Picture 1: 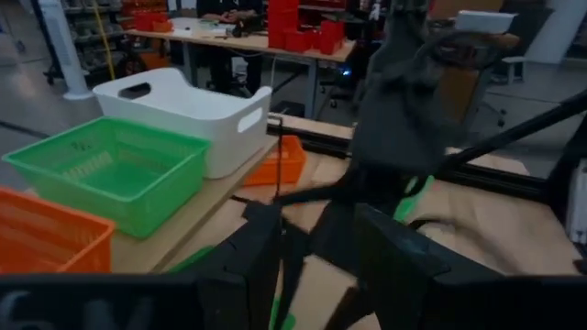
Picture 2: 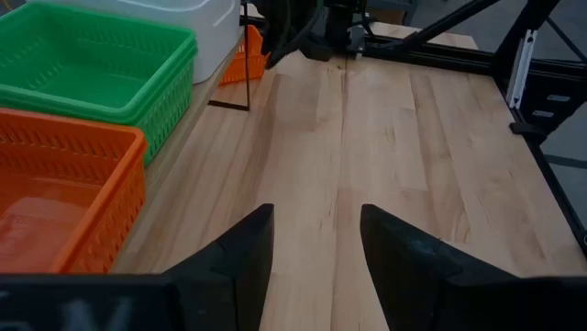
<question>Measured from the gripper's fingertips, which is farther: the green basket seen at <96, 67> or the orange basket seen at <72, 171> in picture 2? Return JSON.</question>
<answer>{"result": "green basket"}</answer>
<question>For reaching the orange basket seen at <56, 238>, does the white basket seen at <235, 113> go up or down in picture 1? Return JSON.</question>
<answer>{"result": "down"}</answer>
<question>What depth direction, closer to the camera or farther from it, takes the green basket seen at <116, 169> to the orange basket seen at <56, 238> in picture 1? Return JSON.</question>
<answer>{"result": "closer"}</answer>
